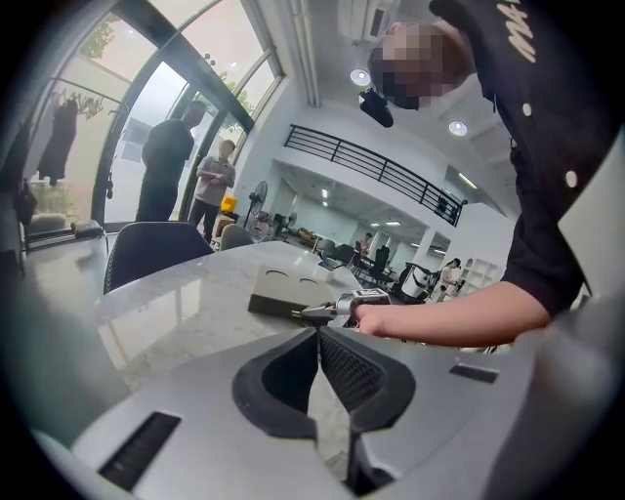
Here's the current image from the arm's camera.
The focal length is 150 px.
<question>I'm trying to figure out if the box at (284, 289) or the surface at (284, 140) is closer to the camera. Which?
a: the surface at (284, 140)
b: the box at (284, 289)</question>
<answer>b</answer>
<question>From the camera's point of view, which is nearer: the surface at (204, 194) or the surface at (416, 300)?
a: the surface at (416, 300)
b: the surface at (204, 194)</question>
<answer>b</answer>
<question>How far is the surface at (373, 173) from the box at (284, 289)?
a: 1751cm
b: 451cm
c: 229cm
d: 889cm</question>
<answer>b</answer>
<question>Which sits closer to the camera, the surface at (244, 209) or the surface at (321, 213), in this frame?
a: the surface at (244, 209)
b: the surface at (321, 213)</question>
<answer>a</answer>
<question>I'd like the distance from the camera to the surface at (372, 169).
a: 378cm
b: 267cm
c: 535cm
d: 758cm</question>
<answer>a</answer>
<question>From this vantage point, how far off is the surface at (373, 173)?
a: 379cm
b: 757cm</question>
<answer>a</answer>
